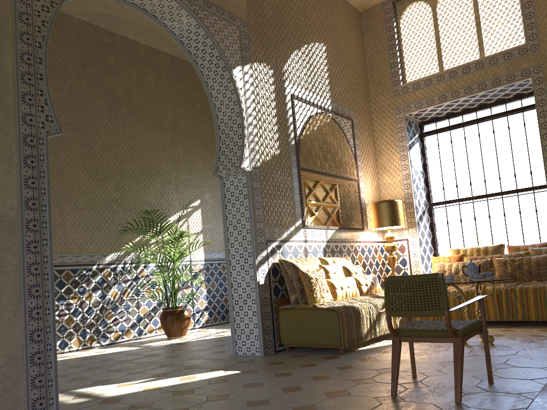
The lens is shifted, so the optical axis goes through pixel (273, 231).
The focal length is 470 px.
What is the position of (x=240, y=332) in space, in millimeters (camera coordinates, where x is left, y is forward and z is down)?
(571, 8085, 1735)

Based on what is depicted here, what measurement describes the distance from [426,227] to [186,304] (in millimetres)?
6736

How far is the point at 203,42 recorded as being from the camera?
7893mm

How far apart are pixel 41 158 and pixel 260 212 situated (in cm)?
377

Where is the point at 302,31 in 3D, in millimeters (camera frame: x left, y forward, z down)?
(-617, 10019, -4243)

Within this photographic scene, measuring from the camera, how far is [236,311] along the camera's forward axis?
8156 millimetres

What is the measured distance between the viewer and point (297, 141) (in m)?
9.31

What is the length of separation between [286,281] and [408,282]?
373 centimetres

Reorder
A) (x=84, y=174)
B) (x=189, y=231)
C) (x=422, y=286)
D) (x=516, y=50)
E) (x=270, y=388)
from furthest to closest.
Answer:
1. (x=189, y=231)
2. (x=84, y=174)
3. (x=516, y=50)
4. (x=270, y=388)
5. (x=422, y=286)

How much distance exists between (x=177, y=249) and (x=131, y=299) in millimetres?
1948

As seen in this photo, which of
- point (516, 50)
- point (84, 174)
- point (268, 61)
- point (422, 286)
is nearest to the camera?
point (422, 286)

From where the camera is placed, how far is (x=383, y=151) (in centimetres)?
1193

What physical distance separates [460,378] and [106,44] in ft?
38.1

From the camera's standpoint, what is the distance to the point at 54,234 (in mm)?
10501

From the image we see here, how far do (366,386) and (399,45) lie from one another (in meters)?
9.51

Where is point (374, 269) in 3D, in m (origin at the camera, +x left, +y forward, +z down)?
(-2.39, 11.21, 0.91)

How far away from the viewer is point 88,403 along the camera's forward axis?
5523mm

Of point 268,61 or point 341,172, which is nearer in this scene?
point 268,61

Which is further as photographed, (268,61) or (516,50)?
(516,50)

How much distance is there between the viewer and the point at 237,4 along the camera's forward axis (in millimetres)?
8412

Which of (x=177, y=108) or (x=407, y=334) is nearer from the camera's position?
(x=407, y=334)

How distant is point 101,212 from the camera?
11.5m

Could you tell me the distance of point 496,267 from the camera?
376 inches
